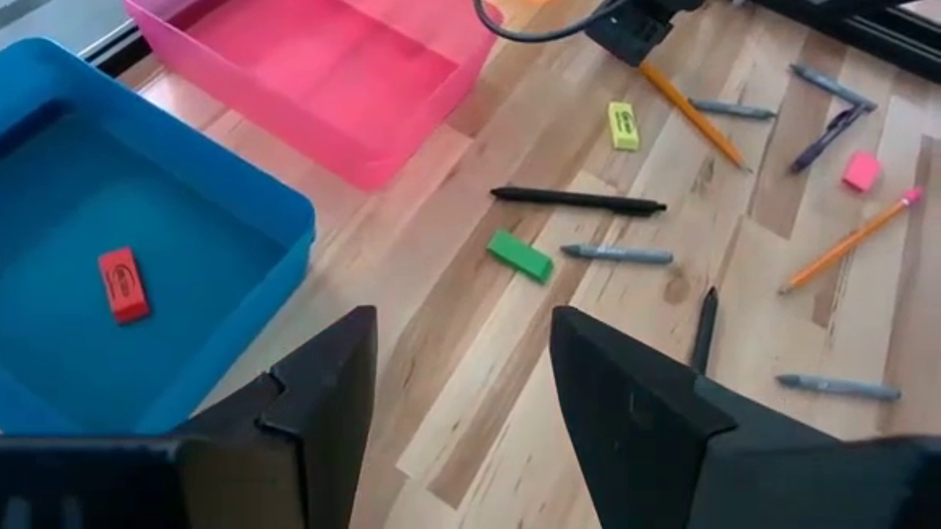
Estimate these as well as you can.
closer to the fingertips — the blue bin near (59, 174) or the red eraser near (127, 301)?

The red eraser.

Looking at this image, is the gripper to the left of the grey crayon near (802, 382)? Write 1 for yes and 0 for no.

1

Considering only the vertical axis of the image, is the grey crayon down or up from the red eraser?

Down.

